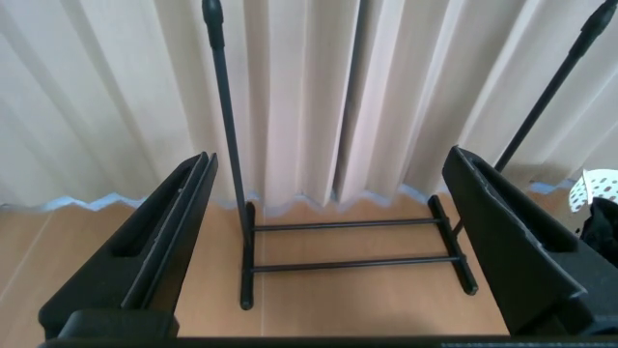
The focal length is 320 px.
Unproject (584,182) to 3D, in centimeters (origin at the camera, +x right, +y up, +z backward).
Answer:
(83.8, -2.1, -93.8)

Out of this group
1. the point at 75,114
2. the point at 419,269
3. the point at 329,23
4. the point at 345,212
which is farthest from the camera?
the point at 345,212

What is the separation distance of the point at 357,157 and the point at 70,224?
1138 millimetres

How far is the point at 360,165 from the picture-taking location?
3.840 ft

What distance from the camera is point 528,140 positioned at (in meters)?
1.181

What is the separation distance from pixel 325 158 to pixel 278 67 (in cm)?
36.4

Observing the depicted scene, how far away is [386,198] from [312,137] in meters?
0.454

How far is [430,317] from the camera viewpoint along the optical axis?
1019mm

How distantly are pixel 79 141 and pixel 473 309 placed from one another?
1.408 meters

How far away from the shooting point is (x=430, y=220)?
4.139ft

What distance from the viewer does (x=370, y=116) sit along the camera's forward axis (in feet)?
3.283

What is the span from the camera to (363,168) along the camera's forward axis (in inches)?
47.61

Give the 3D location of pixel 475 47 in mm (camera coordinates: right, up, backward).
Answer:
(483, 361, -889)

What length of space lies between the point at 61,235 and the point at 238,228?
0.669m

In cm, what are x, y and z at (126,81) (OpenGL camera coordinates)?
(-48.5, 25.4, -85.4)

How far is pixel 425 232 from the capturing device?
1.241m

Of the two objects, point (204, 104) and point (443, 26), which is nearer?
point (443, 26)

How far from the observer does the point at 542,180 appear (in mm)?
1363

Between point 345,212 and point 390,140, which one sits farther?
point 345,212

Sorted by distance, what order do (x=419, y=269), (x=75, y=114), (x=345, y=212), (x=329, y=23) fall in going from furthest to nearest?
(x=345, y=212) → (x=419, y=269) → (x=75, y=114) → (x=329, y=23)

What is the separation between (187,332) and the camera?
3.152 ft

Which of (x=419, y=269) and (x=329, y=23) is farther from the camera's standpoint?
(x=419, y=269)

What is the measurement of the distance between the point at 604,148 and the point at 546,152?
275 mm
